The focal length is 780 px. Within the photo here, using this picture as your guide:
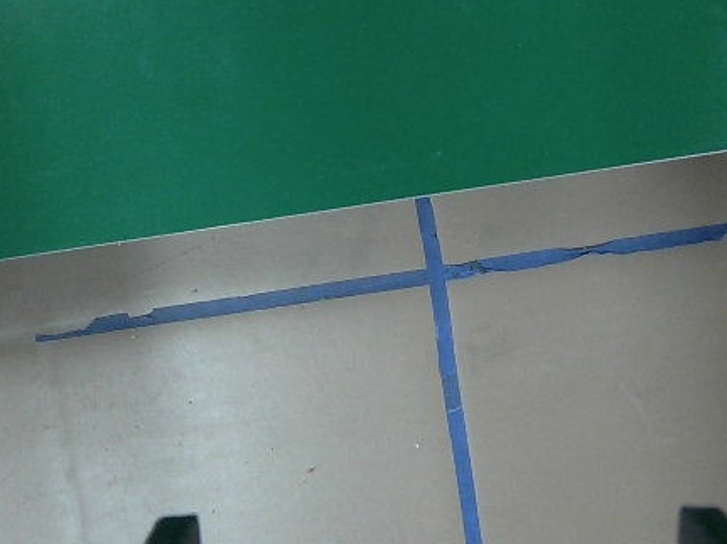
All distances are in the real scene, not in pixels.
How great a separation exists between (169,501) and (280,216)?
0.216 m

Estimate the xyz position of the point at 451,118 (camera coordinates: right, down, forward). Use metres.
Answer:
(0.045, -0.079, 0.395)

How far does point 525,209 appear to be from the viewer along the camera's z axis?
471mm

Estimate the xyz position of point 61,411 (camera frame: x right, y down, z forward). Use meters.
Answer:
(-0.190, 0.088, 0.498)

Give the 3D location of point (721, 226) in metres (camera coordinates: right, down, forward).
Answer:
(0.217, -0.028, 0.468)

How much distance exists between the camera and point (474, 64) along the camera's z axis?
39.3 cm

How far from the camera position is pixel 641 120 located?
1.283ft

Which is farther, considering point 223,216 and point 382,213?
point 382,213

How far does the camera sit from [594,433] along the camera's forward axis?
487 millimetres

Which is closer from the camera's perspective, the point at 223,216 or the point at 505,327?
the point at 223,216

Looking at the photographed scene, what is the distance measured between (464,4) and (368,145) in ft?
0.284

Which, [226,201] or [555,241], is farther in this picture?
[555,241]

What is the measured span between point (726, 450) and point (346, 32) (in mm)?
344

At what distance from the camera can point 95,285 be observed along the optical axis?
0.487 meters

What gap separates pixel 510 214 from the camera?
0.472 metres

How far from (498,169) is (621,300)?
0.456ft

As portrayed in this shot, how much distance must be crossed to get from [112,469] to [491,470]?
9.43 inches

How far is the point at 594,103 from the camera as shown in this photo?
392mm

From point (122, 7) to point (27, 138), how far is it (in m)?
0.084

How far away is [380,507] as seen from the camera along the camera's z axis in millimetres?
499

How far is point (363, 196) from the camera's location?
1.315 feet
